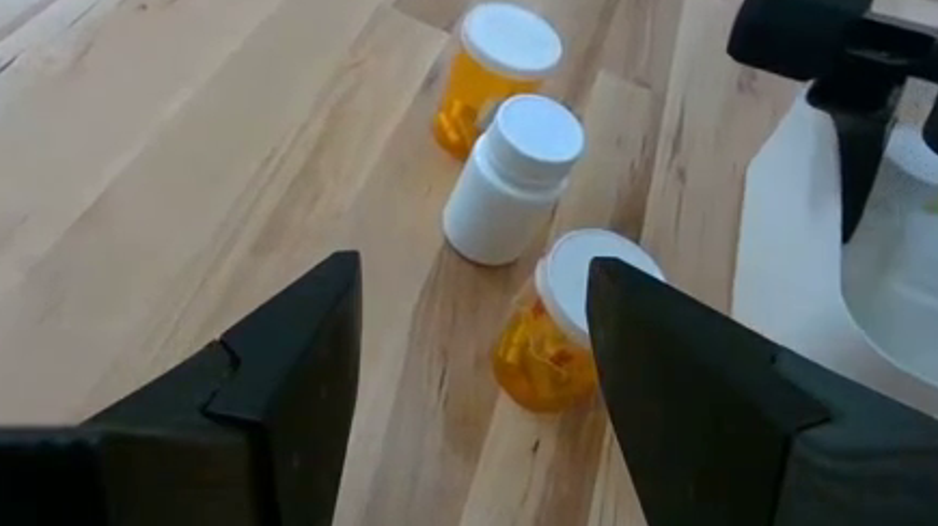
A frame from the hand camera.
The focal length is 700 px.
The sideways and vertical offset from the gripper's axis to the white cap at x=509, y=37 is 1 inch to the right and 0 inches up.
Right now, the bottle at x=514, y=177 is 6 inches from the gripper tips.
For the fingertips to be even with the white cap at x=509, y=37, the arm must advance 8 inches.
